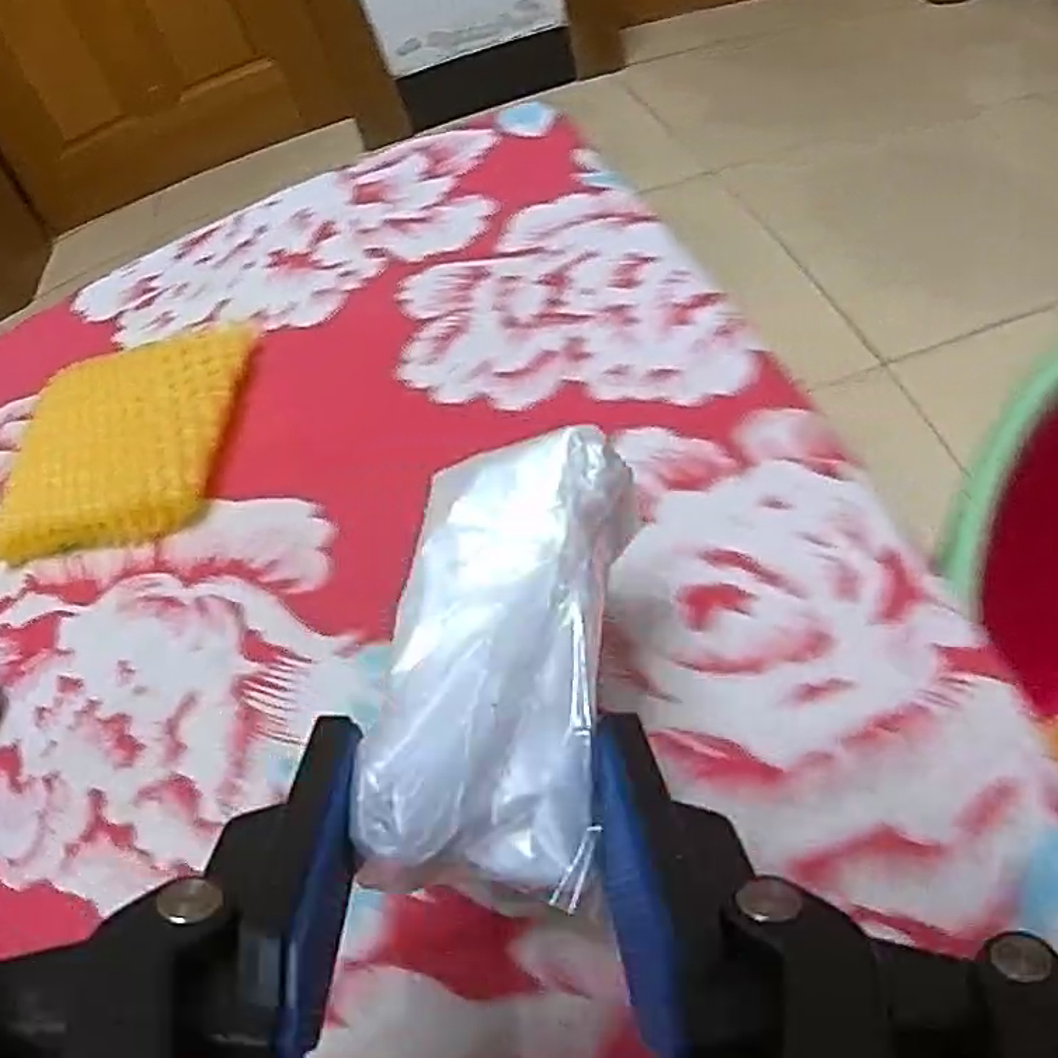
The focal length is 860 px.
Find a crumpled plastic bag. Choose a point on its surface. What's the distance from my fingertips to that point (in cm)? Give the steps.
Where the fingertips would meet: pixel (478, 760), depth: about 12.9 cm
Crumpled plastic bag: pixel (505, 657), depth: about 11.5 cm
Ahead = object depth - fingertip depth = 11.5 - 12.9 = -1.4 cm
Right of the fingertips: about 0.4 cm
Down from the fingertips: about -1.8 cm
Distance = sqrt(ahead^2 + right^2 + down^2) = sqrt((-1.4)^2 + 0.4^2 + (-1.8)^2) = 2.3 cm
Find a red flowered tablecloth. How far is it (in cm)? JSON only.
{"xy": [583, 278], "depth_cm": 25.0}
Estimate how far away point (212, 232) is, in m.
0.343
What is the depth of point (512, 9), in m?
1.427
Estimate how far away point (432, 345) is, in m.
0.249
